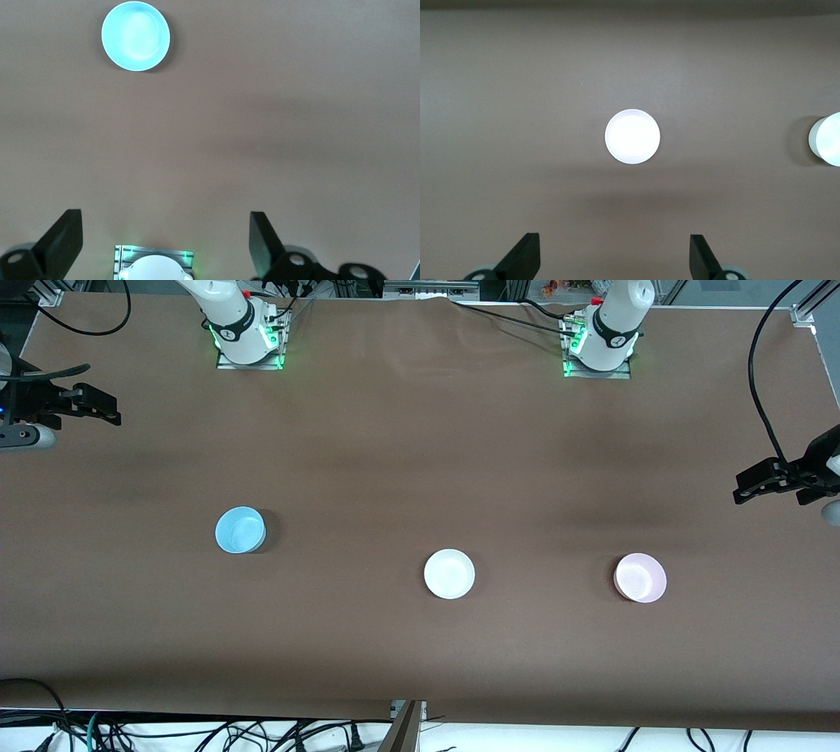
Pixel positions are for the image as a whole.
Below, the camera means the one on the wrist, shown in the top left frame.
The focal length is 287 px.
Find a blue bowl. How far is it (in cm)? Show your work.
Location: (136, 36)
Endpoints: (101, 36), (170, 36)
Size in the image = 170 − 101 = 69 px
True size ≈ 12.3 cm
Distance = focal length × true size / size in the image = 287 × 12.3 / 69 = 51.2 cm
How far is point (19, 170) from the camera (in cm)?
62.5
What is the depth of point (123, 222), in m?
0.672
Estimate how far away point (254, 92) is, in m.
0.578
